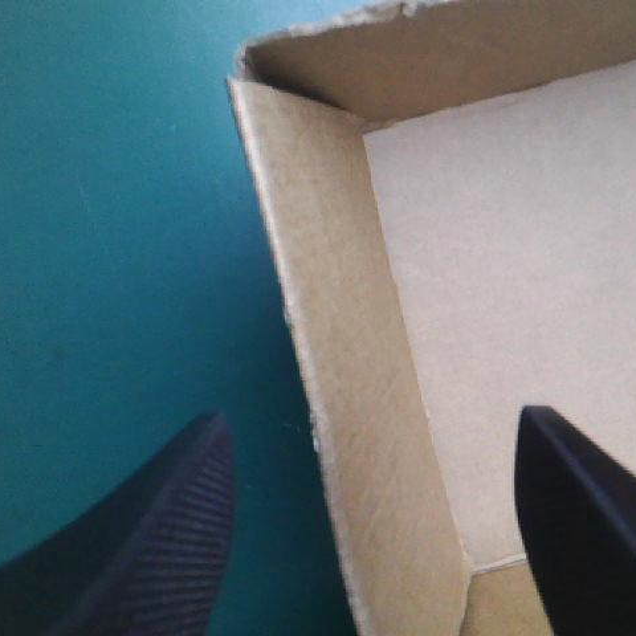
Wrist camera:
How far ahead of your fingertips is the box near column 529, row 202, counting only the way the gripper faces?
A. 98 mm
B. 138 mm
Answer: B. 138 mm
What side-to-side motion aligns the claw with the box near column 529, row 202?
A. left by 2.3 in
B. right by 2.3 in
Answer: B. right by 2.3 in
